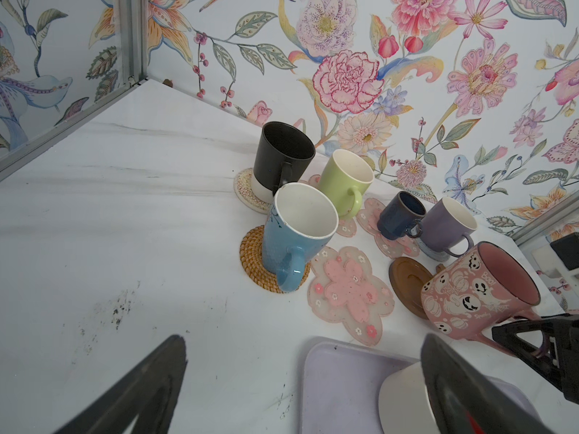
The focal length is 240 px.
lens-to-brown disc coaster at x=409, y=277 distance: 17 inches
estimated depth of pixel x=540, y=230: 29 inches
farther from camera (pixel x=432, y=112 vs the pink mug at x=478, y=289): pixel x=432, y=112
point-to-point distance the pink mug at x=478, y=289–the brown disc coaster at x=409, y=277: 6 inches
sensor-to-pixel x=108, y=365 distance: 9 inches
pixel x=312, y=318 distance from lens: 13 inches
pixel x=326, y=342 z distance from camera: 12 inches
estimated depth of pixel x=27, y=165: 12 inches
